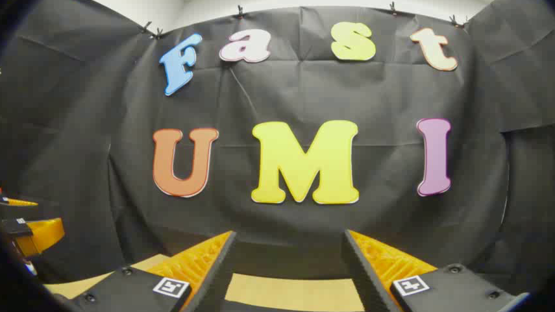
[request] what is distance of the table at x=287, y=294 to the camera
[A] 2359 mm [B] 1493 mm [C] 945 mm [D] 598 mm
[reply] [D] 598 mm
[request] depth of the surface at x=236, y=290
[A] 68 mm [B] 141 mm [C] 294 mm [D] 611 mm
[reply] [D] 611 mm
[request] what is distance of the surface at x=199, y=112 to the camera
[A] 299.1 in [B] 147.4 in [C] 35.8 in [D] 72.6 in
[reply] [C] 35.8 in
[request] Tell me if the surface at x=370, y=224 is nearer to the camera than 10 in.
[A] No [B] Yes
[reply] [A] No
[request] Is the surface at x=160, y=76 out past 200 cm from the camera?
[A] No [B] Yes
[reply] [A] No
